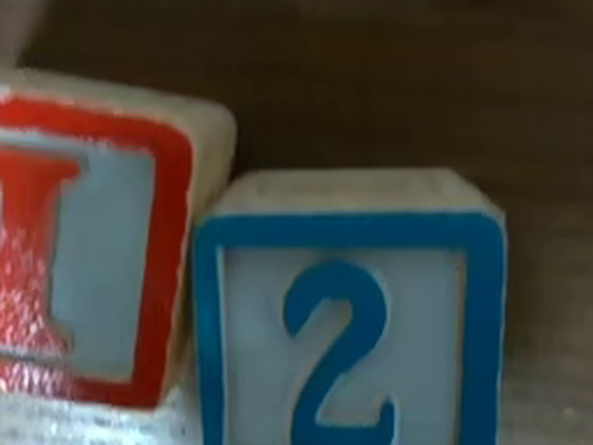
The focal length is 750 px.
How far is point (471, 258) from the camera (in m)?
0.071
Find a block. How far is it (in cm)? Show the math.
Position in the image: (350, 258)
Endpoints: (198, 333), (501, 333)
Span in the image = 501 - 198 = 303 px
Actual span ≈ 2.9 cm
Distance = focal length * actual span / span in the image = 750 * 2.9 / 303 = 7.2 cm
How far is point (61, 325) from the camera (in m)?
0.073
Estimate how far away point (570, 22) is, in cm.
9.4
